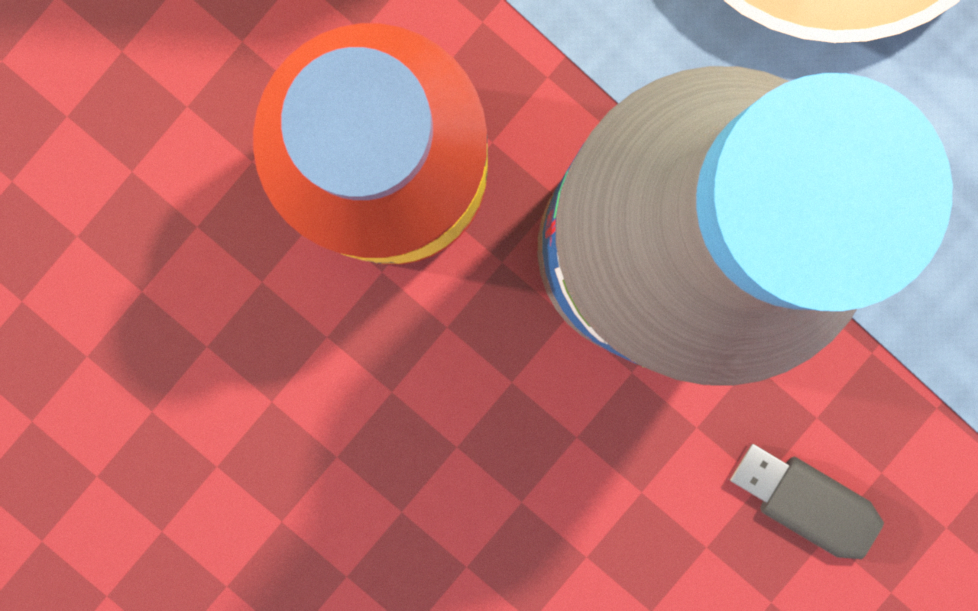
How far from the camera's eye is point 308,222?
336 millimetres

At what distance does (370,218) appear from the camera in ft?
1.074

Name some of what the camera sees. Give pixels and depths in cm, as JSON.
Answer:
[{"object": "plug", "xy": [809, 502], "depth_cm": 41.5}]

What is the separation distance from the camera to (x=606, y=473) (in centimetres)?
42.4

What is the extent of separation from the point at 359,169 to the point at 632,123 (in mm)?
62

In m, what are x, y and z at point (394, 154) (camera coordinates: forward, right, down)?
(0.305, -0.019, -0.030)

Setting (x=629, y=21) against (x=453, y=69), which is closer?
(x=453, y=69)

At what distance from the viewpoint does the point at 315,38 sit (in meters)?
0.340

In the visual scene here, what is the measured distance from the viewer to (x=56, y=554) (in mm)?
424

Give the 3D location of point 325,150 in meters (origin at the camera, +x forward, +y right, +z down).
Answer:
(0.305, -0.033, -0.031)

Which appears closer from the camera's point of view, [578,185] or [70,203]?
[578,185]

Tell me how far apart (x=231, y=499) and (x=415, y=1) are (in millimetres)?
148

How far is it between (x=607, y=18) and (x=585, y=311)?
16.0cm

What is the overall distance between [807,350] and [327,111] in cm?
10.6

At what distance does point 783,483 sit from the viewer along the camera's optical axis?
0.415m

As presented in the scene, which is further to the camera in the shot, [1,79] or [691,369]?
[1,79]

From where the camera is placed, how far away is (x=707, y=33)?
0.422m

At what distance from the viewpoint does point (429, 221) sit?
33.6 centimetres
